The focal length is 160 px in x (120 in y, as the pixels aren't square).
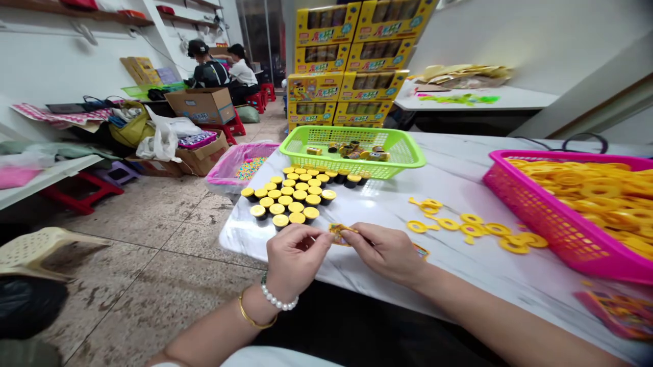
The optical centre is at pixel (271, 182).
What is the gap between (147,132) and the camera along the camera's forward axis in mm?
1424

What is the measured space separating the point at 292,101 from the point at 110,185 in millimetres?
1888

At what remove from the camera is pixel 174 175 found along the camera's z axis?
1660 mm

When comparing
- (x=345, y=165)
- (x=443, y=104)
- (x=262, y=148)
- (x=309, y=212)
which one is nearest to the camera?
(x=309, y=212)

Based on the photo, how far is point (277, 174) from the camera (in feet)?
1.604

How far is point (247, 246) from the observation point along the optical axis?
1.030 ft

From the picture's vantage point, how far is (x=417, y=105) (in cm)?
87.8

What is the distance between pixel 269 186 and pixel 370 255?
0.249m

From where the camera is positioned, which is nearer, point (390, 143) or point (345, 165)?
point (345, 165)

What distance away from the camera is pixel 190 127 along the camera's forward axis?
1485 mm

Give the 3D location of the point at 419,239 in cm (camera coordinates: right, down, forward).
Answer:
(28.1, 14.3, 30.3)

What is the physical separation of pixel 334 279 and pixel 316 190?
21.5cm

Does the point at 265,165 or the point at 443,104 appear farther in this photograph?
the point at 443,104

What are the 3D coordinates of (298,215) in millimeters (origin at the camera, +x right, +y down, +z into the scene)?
(52, 84, 311)

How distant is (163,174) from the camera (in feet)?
5.445

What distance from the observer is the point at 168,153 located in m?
1.175

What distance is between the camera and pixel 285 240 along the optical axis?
0.213 m

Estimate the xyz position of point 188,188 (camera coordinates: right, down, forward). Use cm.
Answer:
(-79.4, 6.2, 151.9)

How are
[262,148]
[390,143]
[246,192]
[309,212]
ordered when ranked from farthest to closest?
[262,148]
[390,143]
[246,192]
[309,212]

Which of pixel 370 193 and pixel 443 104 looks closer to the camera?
pixel 370 193

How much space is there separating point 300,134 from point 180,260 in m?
1.172

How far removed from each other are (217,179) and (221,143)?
1139 millimetres

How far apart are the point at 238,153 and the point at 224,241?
517 millimetres
